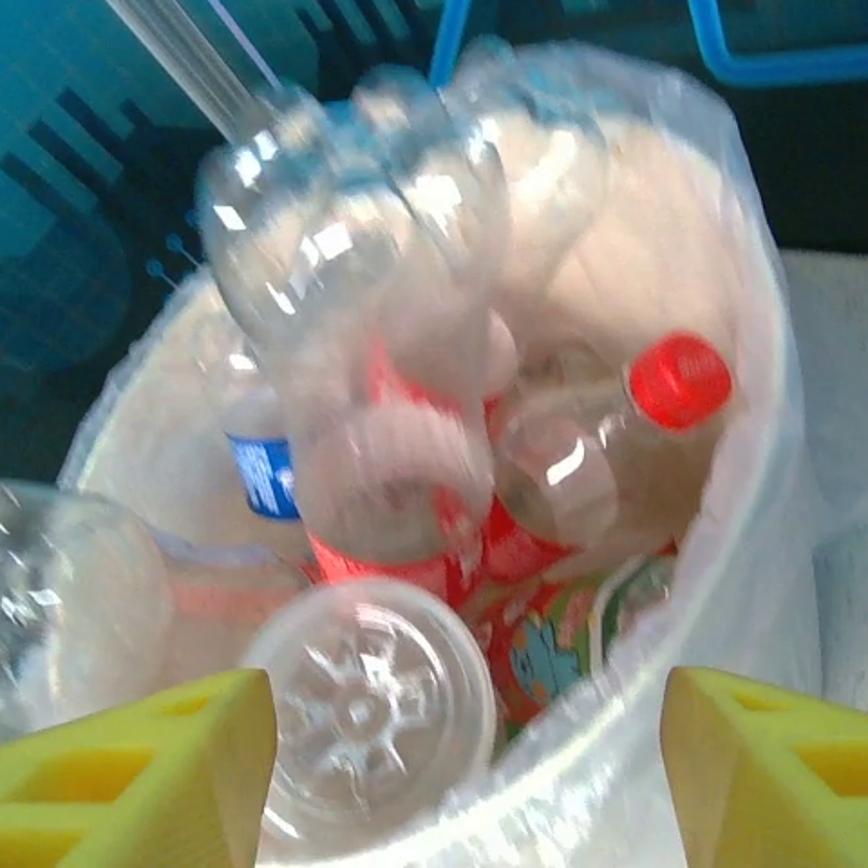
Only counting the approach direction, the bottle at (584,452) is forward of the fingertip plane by 0.158 m.
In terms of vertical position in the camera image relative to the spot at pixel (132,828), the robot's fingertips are further up.
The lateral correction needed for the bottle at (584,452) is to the right.
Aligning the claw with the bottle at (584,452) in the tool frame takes 0.044 m right and 0.044 m down.
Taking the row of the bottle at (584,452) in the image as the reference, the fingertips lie below it.
